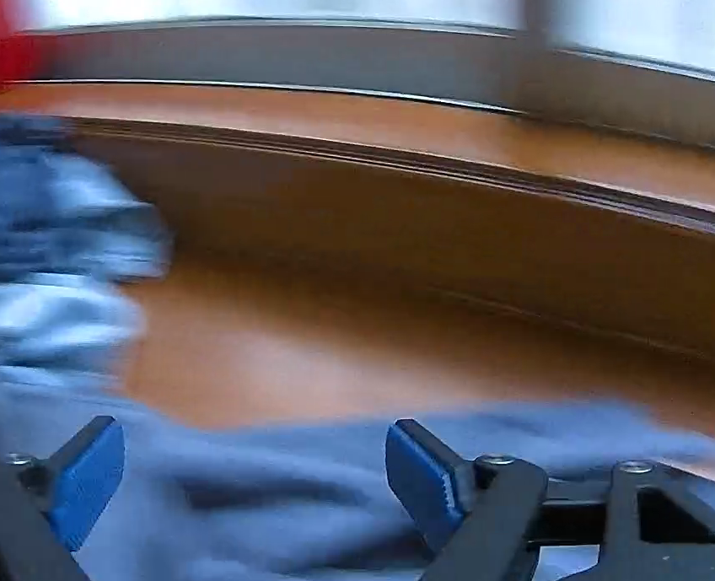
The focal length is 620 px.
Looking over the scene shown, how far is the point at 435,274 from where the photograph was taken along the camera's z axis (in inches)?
14.80

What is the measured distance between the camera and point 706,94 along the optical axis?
32.5 cm

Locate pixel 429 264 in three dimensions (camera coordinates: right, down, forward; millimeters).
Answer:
(43, -15, 374)

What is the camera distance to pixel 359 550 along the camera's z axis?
239mm

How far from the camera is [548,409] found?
0.300 metres

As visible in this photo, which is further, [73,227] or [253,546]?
[73,227]

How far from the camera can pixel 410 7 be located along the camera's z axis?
474 millimetres

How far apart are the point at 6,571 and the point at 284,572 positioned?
0.195 metres

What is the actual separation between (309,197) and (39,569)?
344 mm

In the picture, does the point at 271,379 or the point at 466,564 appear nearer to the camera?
the point at 466,564

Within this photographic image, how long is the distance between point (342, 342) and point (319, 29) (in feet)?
0.824

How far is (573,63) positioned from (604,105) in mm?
32

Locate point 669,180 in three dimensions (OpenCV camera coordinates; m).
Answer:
(0.171, -0.057, 0.307)

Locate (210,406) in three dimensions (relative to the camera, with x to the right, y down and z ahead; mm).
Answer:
(-77, 62, 323)

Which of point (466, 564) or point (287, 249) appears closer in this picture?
point (466, 564)

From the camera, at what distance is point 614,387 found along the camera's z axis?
12.28 inches

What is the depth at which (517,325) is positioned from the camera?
35.9 centimetres

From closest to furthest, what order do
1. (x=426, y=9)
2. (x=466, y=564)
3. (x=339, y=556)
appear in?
(x=466, y=564) < (x=339, y=556) < (x=426, y=9)

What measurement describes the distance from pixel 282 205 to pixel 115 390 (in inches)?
6.25

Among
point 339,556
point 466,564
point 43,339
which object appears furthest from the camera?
point 43,339

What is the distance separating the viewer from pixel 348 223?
0.387 metres

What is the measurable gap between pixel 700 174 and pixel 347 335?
22.4 cm

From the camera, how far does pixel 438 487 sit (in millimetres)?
97
